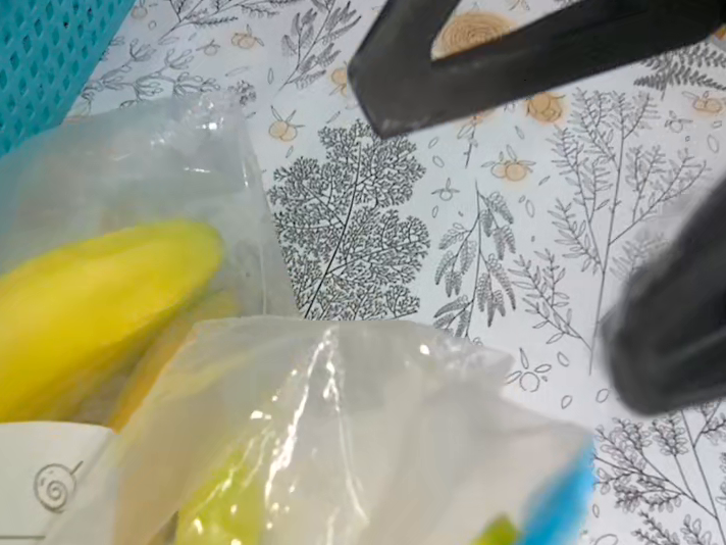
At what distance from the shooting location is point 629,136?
1.171 feet

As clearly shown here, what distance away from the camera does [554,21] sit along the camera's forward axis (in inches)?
4.92

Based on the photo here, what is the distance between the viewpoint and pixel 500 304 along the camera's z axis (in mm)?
305

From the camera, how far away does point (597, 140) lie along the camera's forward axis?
1.165 feet

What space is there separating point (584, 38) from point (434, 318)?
0.18 metres

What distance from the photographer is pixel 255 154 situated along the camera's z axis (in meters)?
0.35

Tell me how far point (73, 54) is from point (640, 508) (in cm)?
32.2

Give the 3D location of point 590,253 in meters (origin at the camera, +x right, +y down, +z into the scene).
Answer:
(0.102, -0.006, 0.319)

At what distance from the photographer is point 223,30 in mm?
402

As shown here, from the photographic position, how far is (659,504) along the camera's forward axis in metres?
0.26

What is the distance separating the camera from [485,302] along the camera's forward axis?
0.30 m

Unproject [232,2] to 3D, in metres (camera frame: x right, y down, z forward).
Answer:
(-0.076, -0.143, 0.414)

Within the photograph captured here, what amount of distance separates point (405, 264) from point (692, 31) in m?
0.19

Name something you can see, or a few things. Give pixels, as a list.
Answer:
- clear bag (298,428)
